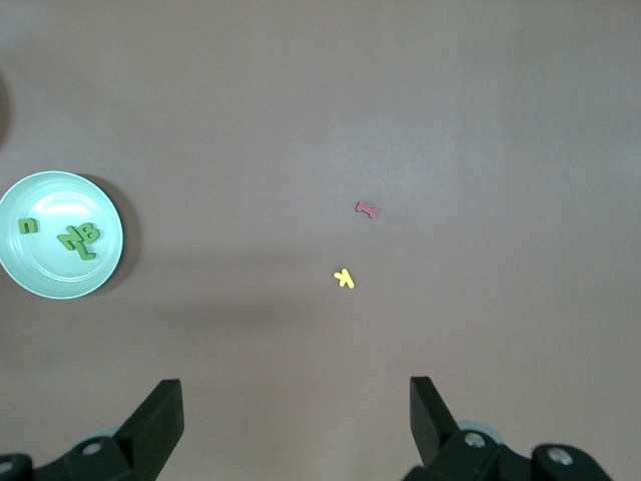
Input: Distance from the surface at x=360, y=120 to the surface at x=388, y=336?
Output: Approx. 13.0 inches.
Input: Please report the distance between the lens and the surface at x=93, y=34.
Output: Approx. 21.7 inches.
Input: is the surface at x=35, y=183 closer than 39 inches to the camera
Output: Yes.
